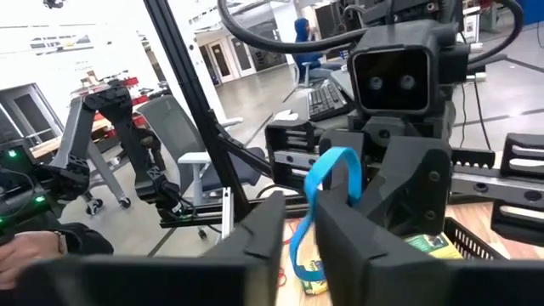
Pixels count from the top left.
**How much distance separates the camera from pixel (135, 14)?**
The estimated depth of pixel (135, 14) from the camera is 460.8 centimetres.

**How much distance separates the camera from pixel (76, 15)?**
The estimated depth of pixel (76, 15) from the camera is 454.7 centimetres.

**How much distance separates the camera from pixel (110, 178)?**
The estimated depth of pixel (110, 178) from the camera is 309.7 centimetres.

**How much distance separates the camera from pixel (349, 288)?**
The estimated depth of pixel (349, 288) from the camera is 7.1 centimetres.

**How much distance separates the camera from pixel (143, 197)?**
The estimated depth of pixel (143, 197) from the camera is 75.5 centimetres.

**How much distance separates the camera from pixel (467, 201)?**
The estimated depth of pixel (467, 201) from the camera is 52.3 centimetres.

